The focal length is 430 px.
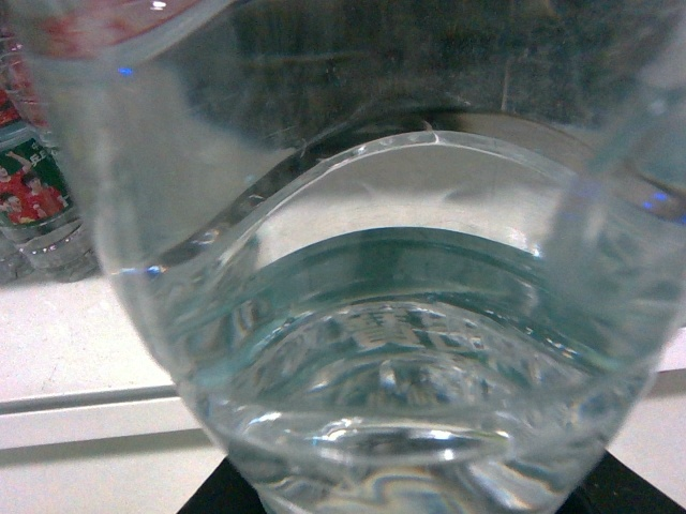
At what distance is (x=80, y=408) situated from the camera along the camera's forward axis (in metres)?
0.263

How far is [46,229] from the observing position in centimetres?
30.6

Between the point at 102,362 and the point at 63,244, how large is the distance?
9.9cm

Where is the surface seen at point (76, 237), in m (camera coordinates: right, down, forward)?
(-0.205, -0.022, 0.320)

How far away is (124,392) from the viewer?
0.266 metres

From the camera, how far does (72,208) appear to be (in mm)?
311

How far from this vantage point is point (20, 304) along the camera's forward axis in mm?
324

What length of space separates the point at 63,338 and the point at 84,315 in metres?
0.021

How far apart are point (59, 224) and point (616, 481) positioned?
0.356m

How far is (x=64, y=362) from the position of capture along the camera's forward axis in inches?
11.22

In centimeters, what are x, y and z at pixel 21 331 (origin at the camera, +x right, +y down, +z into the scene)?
(-23.5, 4.6, 30.6)

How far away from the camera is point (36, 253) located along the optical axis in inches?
12.23

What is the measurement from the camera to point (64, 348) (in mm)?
293

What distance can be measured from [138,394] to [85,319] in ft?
0.279

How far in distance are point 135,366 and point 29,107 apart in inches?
6.53

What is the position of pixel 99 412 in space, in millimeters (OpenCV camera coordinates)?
(-155, 90, 264)

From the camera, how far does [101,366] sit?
0.280 meters
